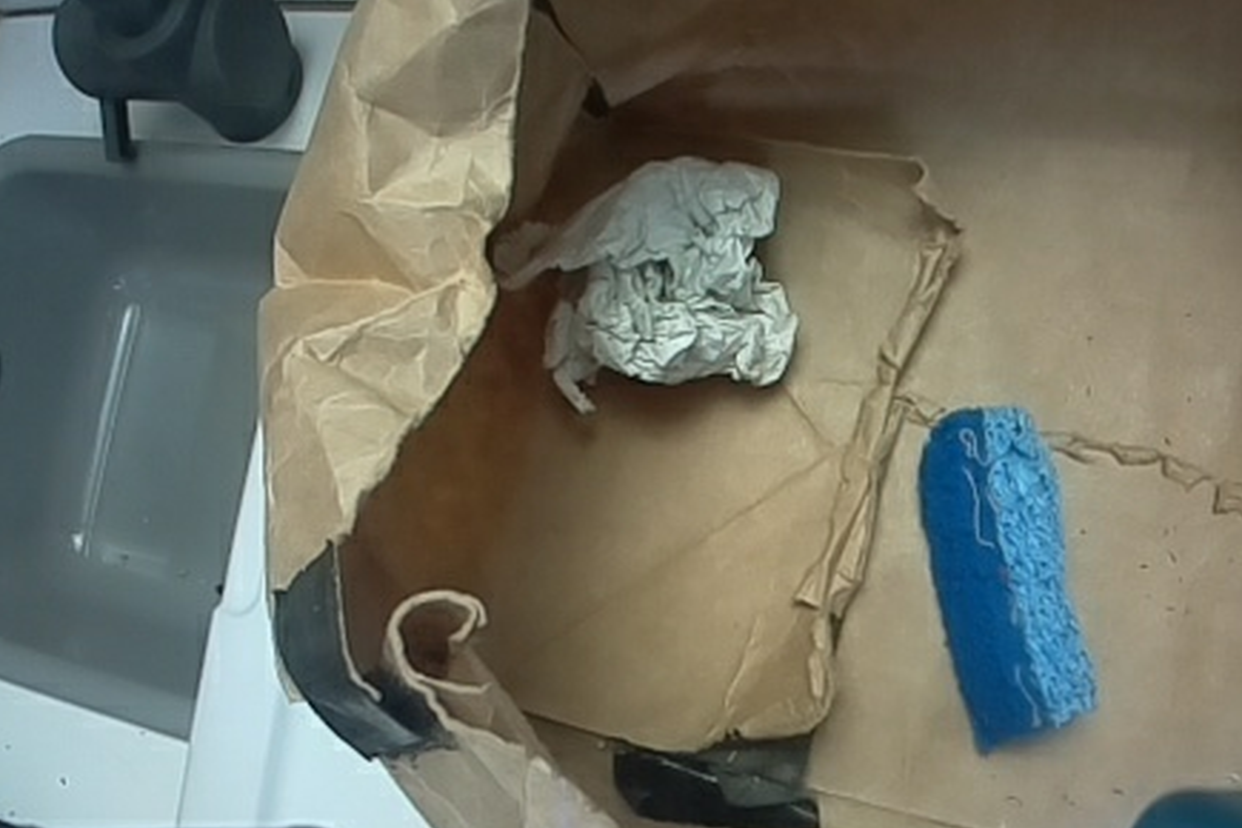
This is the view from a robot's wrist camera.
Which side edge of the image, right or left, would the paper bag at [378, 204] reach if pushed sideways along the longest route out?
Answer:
Right.
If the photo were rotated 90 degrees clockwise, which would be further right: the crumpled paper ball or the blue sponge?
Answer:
The crumpled paper ball.
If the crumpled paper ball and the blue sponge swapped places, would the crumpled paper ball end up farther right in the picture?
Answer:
Yes.
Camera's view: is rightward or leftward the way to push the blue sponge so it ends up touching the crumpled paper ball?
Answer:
Leftward.
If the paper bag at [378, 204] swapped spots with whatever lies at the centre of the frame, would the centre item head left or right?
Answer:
Left.
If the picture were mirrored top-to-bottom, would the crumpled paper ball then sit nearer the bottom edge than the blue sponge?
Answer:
Yes.
